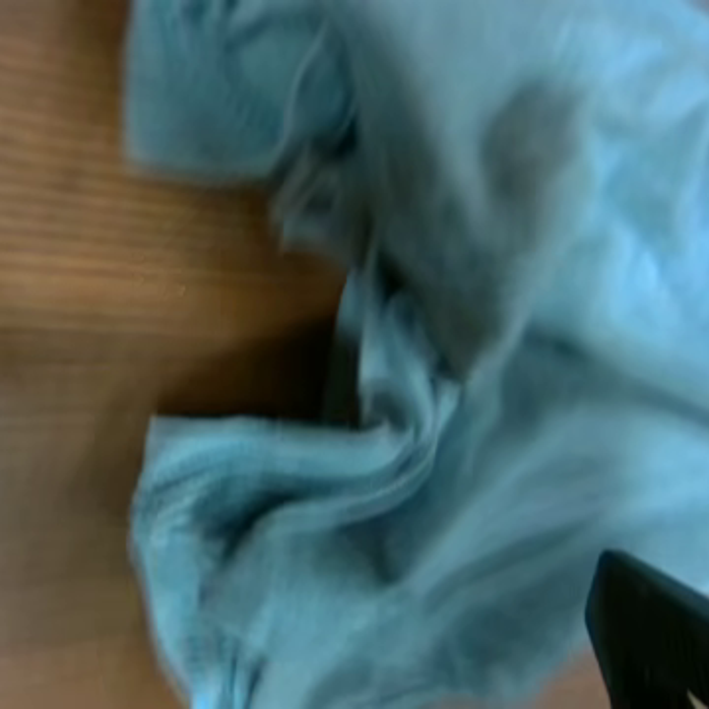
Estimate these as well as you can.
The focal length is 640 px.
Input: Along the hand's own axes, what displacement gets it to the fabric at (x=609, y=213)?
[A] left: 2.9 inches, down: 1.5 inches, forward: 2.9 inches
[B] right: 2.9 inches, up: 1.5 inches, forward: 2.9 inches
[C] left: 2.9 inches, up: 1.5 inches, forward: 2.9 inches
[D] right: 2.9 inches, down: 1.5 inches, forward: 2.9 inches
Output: B
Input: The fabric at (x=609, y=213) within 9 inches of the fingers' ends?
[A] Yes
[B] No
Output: A
